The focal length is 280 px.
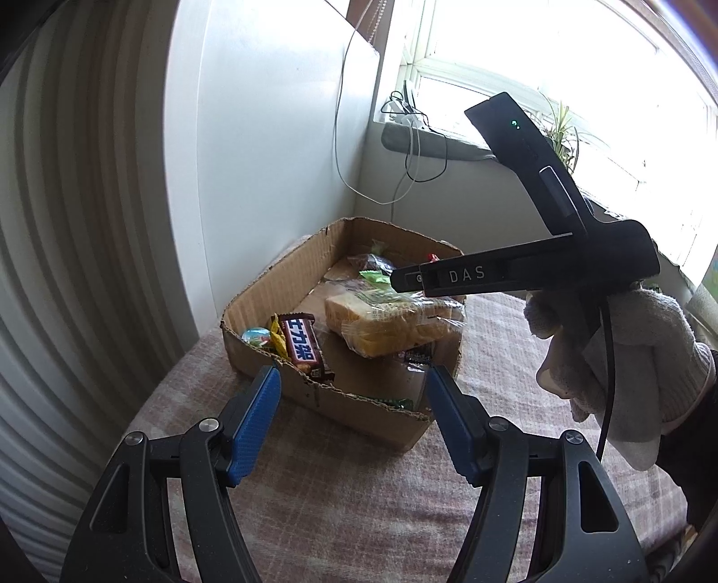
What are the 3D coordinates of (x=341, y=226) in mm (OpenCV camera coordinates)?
(-17, -96, 357)

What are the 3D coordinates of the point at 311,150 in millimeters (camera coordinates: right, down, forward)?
(-67, -235, 388)

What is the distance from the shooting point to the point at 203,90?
0.473 ft

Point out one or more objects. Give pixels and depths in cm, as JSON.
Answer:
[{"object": "checked cloth", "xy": [359, 502], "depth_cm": 15.0}, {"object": "chocolate bar", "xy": [304, 347], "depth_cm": 22.1}]

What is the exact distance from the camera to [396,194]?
28.83 inches

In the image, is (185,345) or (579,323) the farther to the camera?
(185,345)

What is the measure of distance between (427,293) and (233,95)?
0.234 m

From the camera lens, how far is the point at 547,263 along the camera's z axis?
93 mm

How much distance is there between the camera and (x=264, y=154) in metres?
0.274

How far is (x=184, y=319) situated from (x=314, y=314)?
0.442 feet

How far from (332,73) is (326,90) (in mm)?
38

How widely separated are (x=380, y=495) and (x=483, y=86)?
1591 mm

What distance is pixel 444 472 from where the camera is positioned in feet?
0.567

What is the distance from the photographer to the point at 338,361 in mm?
243

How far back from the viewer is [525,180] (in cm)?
10.0

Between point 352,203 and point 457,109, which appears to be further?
point 457,109

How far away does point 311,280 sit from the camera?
12.42 inches

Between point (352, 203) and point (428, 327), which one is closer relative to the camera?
point (428, 327)
